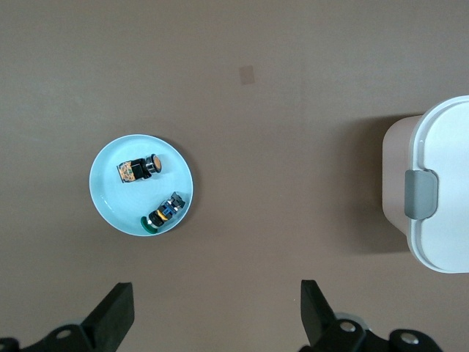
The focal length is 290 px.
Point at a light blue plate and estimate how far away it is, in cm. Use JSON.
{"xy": [121, 203], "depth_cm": 52.8}
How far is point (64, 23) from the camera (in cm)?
47.7
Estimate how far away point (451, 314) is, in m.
0.56
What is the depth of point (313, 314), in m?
0.12
